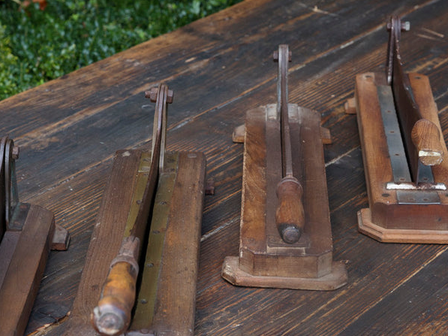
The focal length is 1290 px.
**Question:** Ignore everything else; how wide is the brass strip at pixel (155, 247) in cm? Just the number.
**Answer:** 2

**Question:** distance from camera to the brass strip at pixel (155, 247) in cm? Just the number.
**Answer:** 151

